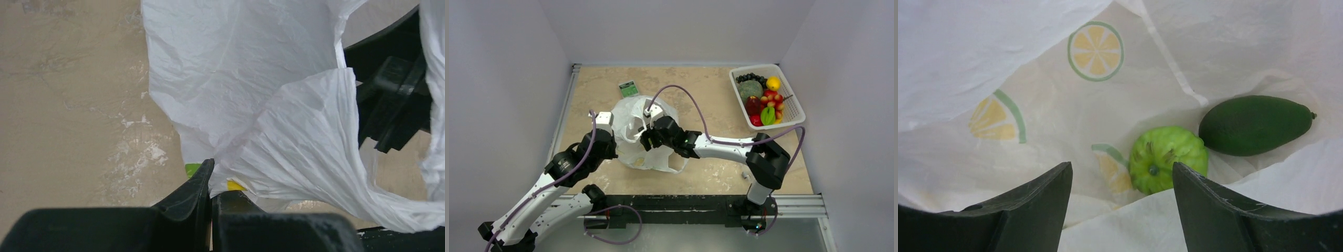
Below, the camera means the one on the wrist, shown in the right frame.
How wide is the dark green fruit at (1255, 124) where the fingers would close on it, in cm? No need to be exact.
approx. 6 centimeters
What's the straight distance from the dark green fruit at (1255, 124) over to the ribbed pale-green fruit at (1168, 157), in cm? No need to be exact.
approx. 8 centimeters
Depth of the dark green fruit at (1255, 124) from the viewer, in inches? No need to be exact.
approx. 8 inches
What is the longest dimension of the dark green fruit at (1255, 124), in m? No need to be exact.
approx. 0.10 meters
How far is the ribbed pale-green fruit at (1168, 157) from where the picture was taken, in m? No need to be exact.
approx. 0.21 meters
